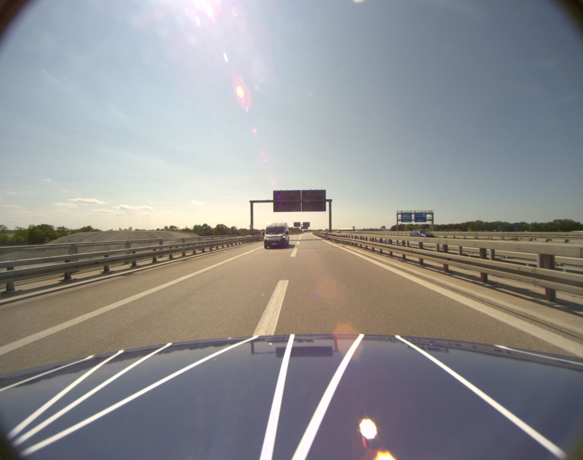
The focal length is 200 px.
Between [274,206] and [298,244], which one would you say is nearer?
[298,244]

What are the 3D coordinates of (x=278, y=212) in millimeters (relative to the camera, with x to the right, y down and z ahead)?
(-2731, -3822, 38965)

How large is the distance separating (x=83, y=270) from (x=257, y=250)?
1207cm

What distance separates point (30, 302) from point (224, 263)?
6.62 m

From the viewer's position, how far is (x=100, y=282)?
7.17m

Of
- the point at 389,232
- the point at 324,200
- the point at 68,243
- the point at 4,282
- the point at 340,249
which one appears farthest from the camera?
the point at 68,243

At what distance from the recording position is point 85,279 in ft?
24.3

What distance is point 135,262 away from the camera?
360 inches

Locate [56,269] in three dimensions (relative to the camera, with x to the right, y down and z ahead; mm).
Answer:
(-7220, 1151, 6266)

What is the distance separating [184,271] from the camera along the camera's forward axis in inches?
358

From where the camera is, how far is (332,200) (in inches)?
1486

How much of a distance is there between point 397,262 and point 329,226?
28.7 meters

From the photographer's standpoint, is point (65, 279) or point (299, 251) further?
point (299, 251)

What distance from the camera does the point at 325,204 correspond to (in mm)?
38587

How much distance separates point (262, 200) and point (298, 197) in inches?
266

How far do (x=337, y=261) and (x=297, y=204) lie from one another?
30347mm

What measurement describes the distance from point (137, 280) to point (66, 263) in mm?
2024

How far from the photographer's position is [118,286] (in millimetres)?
6748

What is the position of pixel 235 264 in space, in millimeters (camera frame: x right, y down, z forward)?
(-2963, 1672, 10552)

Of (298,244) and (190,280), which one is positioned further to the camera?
(298,244)

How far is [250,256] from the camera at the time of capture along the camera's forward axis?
1403cm

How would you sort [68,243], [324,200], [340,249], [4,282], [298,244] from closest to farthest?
[4,282], [340,249], [298,244], [324,200], [68,243]

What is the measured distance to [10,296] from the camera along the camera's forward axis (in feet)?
17.7
